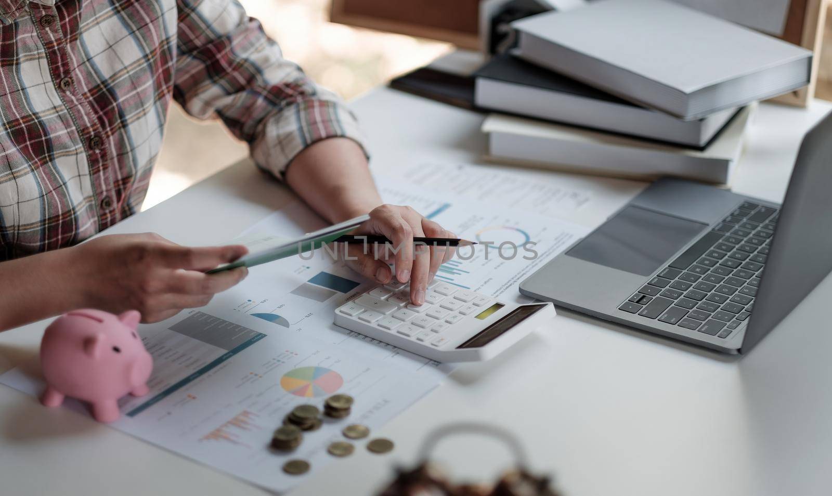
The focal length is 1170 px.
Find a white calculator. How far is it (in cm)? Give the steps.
Position in the image: (442, 321)
Endpoints: (335, 314), (548, 320)
Apparent size = √((548 - 335)² + (320 - 314)²) = 213 px
Actual size ≈ 16.5 cm
Depth = focal length · actual size / apparent size = 1170 · 16.5 / 213 = 90.6 cm
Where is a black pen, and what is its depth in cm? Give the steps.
Position in the image: (388, 242)
Endpoints: (336, 239), (474, 242)
Apparent size = √((474 - 336)² + (242 - 239)²) = 138 px
Actual size ≈ 11.4 cm
Depth = focal length · actual size / apparent size = 1170 · 11.4 / 138 = 96.7 cm
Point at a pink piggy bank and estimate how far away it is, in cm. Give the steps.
Position in the image: (94, 360)
Endpoints: (41, 356), (152, 364)
Apparent size = √((152 - 41)² + (364 - 356)²) = 111 px
Actual size ≈ 7.7 cm
Depth = focal length · actual size / apparent size = 1170 · 7.7 / 111 = 81.2 cm
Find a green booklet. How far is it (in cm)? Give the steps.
Position in the image: (290, 245)
Endpoints: (207, 272), (368, 219)
Apparent size = √((368 - 207)² + (272 - 219)²) = 169 px
Actual size ≈ 12.3 cm
Depth = focal length · actual size / apparent size = 1170 · 12.3 / 169 = 85.2 cm
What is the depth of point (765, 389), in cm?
85.6
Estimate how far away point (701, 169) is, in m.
1.149
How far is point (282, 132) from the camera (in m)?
1.146
